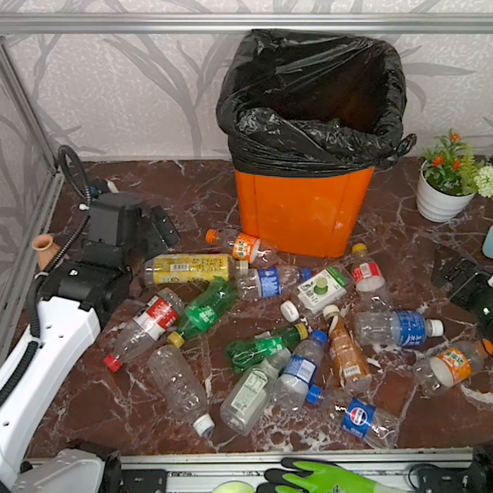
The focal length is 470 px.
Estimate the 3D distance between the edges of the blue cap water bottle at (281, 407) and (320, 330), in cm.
16.1
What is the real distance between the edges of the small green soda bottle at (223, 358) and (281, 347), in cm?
10.5
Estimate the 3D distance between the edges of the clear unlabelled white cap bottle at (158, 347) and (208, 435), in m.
0.174
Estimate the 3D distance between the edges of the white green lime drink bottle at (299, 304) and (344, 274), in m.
0.115
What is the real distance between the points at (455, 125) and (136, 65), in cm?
80.2
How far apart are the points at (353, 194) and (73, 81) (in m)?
0.694
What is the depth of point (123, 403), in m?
0.848
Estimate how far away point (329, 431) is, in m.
0.816
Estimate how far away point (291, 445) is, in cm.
80.3
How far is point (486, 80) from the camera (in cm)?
109.8
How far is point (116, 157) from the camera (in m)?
1.260
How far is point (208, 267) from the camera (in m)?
0.957
